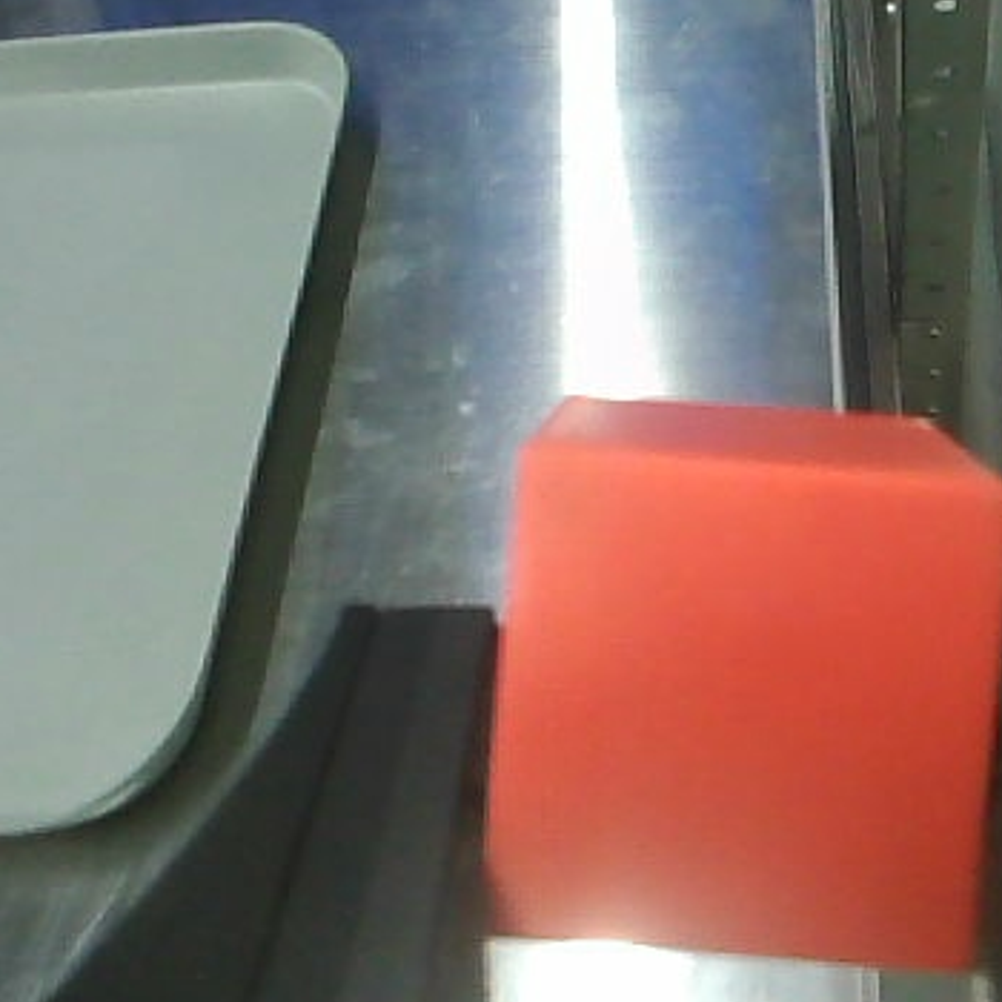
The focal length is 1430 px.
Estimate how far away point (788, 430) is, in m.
0.106
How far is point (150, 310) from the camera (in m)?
0.374
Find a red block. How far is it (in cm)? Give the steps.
Pixel: (751, 651)
Edge pixels: (500, 658), (996, 701)
Apparent size = sqrt((996 - 500)^2 + (701 - 658)^2) = 498 px
Physical size: about 3.3 cm
Depth = focal length * physical size / apparent size = 1430 * 3.3 / 498 = 9.5 cm
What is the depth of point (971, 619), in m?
0.094
